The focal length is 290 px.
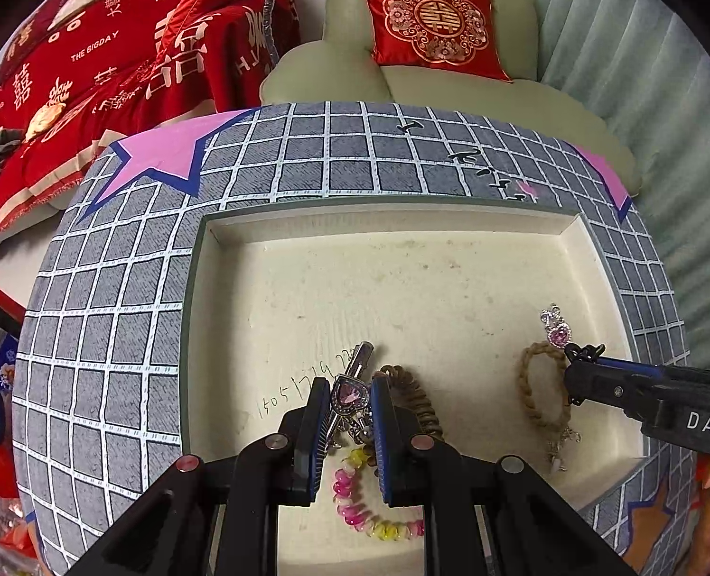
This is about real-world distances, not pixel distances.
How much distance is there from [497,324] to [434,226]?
79 mm

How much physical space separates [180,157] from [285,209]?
0.173m

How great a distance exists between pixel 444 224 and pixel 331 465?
16.9 centimetres

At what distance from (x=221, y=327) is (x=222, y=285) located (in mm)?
28

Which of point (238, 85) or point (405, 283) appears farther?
point (238, 85)

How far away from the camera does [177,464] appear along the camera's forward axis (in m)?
0.055

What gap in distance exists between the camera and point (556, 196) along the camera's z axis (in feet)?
0.806

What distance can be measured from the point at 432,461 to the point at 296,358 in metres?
0.107

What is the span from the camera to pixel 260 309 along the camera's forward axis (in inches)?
6.59

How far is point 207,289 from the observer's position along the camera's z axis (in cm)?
15.8

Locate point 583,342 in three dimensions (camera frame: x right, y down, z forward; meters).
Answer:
(0.176, 0.037, 0.173)

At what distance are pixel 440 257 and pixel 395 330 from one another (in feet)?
0.204

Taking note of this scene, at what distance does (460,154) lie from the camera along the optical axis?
0.253 metres

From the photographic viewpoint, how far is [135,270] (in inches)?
7.00

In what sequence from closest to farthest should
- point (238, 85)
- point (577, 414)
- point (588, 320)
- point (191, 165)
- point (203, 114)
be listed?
point (577, 414)
point (588, 320)
point (191, 165)
point (238, 85)
point (203, 114)

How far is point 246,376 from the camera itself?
0.149 meters

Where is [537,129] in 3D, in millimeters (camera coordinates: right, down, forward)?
(409, -368, 496)

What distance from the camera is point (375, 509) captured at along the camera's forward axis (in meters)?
0.120

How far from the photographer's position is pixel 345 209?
0.574 ft

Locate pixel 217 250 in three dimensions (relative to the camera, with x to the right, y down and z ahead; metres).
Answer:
(-0.090, -0.026, 0.176)

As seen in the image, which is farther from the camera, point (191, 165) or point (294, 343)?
point (191, 165)

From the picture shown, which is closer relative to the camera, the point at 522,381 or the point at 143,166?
the point at 522,381

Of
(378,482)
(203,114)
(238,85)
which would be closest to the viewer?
(378,482)
